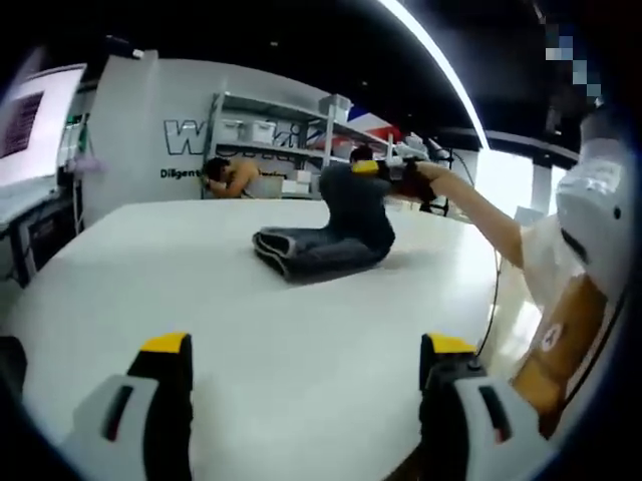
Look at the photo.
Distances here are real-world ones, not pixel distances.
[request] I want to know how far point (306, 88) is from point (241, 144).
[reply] It comes to 1.80 m.
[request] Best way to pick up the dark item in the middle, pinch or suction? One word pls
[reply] Pinch
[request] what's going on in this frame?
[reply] A person's outstretched arm is holding up one end of a folded dark cloth item on a white table, with the two yellow-tipped gripper jaws in the foreground and shelving and another person in the background.
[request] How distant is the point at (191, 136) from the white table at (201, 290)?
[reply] Straight line: 2.58 m.
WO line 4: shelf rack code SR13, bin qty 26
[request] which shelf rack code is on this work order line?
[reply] The shelf rack code is SR13.
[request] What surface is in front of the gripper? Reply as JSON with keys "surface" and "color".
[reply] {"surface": "table", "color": "white"}
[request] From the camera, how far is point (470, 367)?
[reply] Roughly 0.06 m.
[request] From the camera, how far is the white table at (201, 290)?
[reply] That's 0.23 m.
